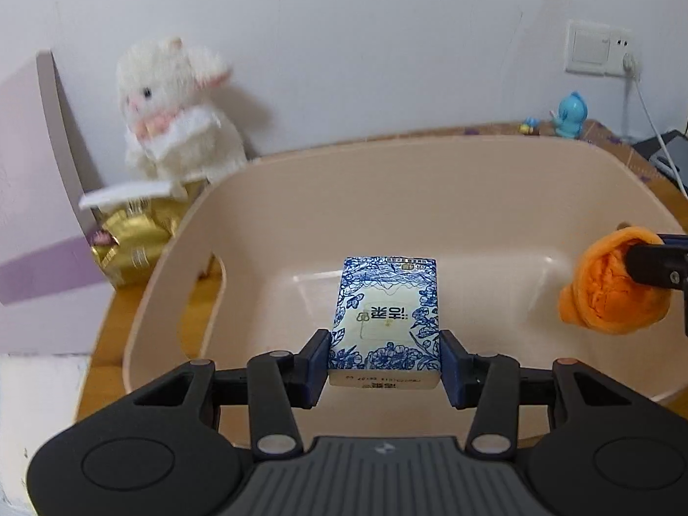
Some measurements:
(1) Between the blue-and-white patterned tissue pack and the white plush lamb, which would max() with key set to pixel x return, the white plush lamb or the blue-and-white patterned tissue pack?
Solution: the blue-and-white patterned tissue pack
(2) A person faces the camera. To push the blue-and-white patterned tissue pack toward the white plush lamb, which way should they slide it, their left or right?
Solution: right
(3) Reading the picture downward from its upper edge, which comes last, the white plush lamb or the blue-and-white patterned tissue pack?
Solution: the blue-and-white patterned tissue pack
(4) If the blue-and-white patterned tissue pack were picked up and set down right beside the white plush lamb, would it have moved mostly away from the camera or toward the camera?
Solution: away from the camera
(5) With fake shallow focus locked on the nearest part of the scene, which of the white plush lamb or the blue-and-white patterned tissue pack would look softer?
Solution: the white plush lamb
